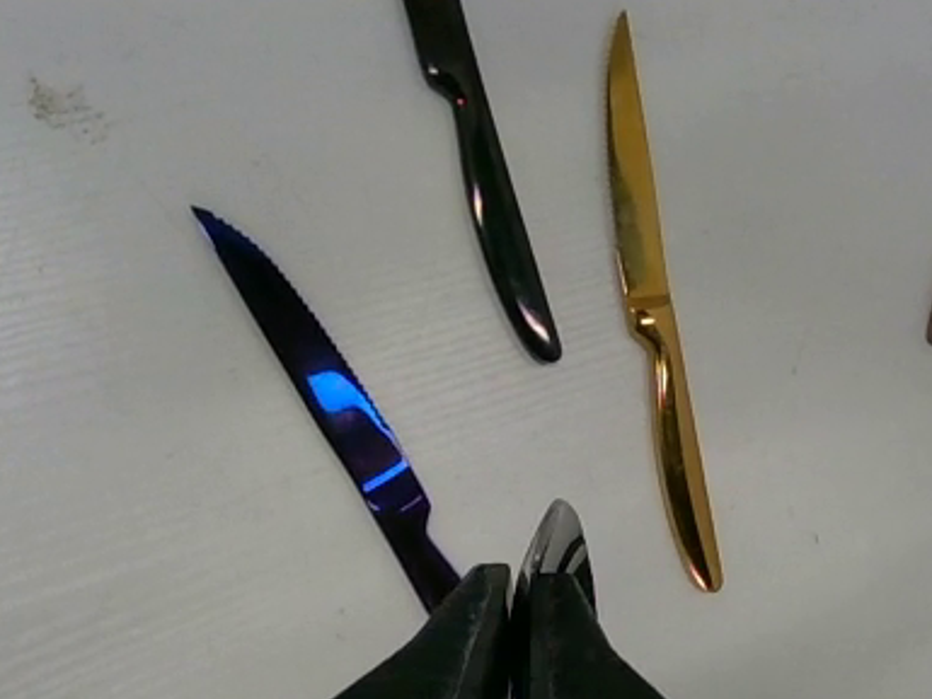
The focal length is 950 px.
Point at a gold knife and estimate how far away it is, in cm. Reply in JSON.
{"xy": [642, 260], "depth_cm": 34.5}
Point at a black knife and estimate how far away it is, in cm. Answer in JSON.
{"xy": [432, 1], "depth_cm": 31.0}
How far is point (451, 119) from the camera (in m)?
0.316
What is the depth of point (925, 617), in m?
0.408
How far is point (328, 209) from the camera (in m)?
0.299
